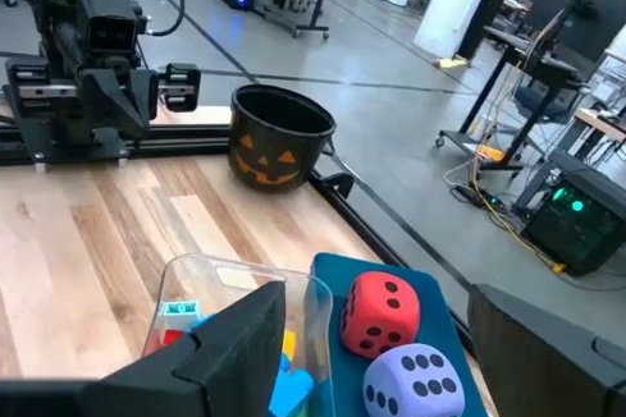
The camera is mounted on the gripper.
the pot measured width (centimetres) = 15.2
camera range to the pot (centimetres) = 65.1
